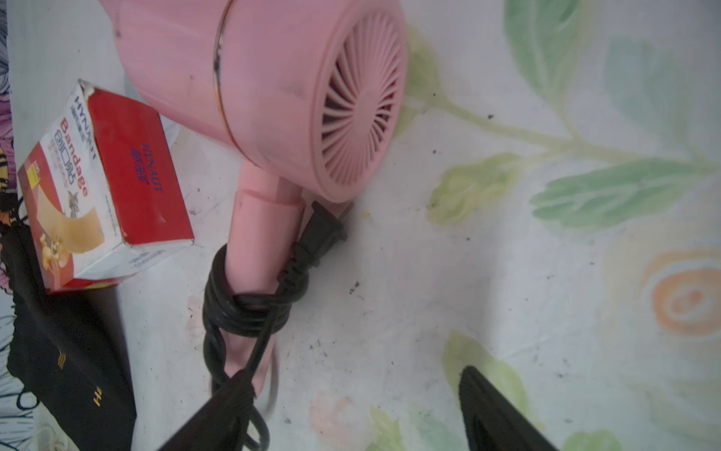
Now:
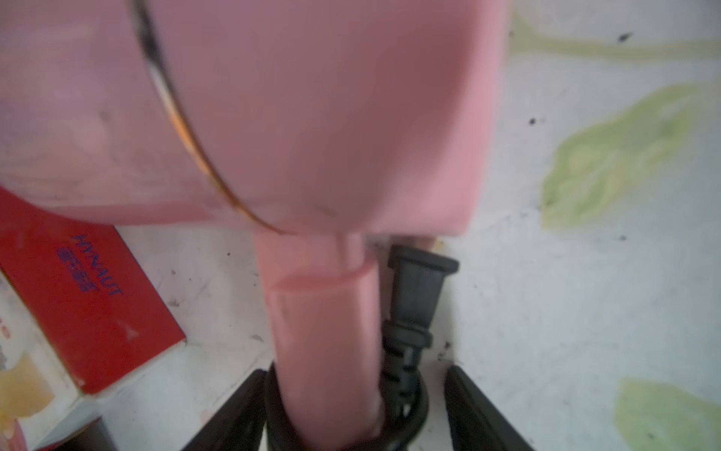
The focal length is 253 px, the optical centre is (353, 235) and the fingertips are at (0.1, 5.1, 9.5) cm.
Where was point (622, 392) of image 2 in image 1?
[450, 340]
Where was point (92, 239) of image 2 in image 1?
[152, 150]
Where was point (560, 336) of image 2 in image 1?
[422, 294]
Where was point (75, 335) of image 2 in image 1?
[128, 205]
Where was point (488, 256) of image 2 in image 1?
[393, 230]
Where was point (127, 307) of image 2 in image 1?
[162, 202]
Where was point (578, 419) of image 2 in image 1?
[422, 353]
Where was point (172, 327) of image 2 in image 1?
[187, 227]
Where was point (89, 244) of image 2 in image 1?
[150, 152]
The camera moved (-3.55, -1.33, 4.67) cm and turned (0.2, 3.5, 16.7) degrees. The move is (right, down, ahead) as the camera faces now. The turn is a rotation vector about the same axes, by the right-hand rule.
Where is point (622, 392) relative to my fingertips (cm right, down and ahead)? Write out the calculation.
In image 1: (450, 340)
Lens distortion: small
Without the rotation = (450, 340) rotated by (-0.2, -3.5, -16.7) degrees = (458, 309)
Parallax in x = 458 - 622 = -164 px
Pixels from centre = 458 - 353 = 105 px
Depth = (focal length * move right - pixels from centre * move ahead) / parallax = (253 * (-3.55) - 105 * 4.67) / (-164) = (-898.15 - 490.35) / (-164) = -1388.5 / (-164) = 8.5 cm
Right of the camera ~ 9.1 cm
Down from the camera ~ 4.9 cm
Offset = (right, down, depth) - fingertips = (9.1, 4.9, 8.5) - (0.1, 5.1, 9.5) = (9.0, -0.2, -1.0) cm
Between the fingers? no
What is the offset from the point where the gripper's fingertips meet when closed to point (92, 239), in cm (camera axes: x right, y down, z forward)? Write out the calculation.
In image 1: (152, 150)
Lens distortion: small, but non-square pixels can throw off triangulation
Depth ~ 12.7 cm
Right of the camera = (x - centre x) * depth / focal length = (92 - 353) * 12.7 / 253 = -13.1 cm
Down from the camera = (y - centre y) * depth / focal length = (239 - 235) * 12.7 / 253 = 0.2 cm
Offset = (right, down, depth) - fingertips = (-13.1, 0.2, 12.7) - (0.1, 5.1, 9.5) = (-13.2, -4.9, 3.2) cm
Between the fingers? no
